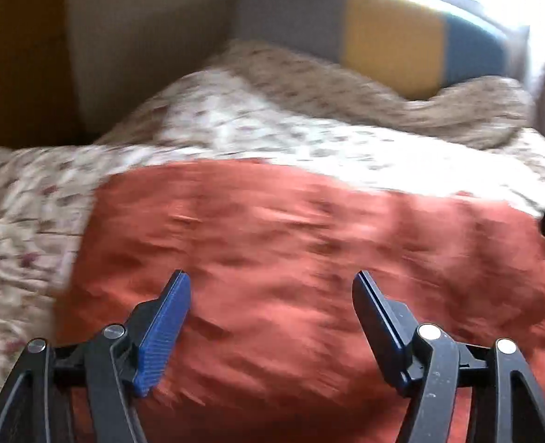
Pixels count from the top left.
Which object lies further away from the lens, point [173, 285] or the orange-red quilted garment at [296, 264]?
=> orange-red quilted garment at [296, 264]
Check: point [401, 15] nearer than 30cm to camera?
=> Nope.
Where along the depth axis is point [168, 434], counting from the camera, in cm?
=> 11.6
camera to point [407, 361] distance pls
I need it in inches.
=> 2.7
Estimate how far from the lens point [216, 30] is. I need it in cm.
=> 102.4
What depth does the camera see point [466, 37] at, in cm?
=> 72.0
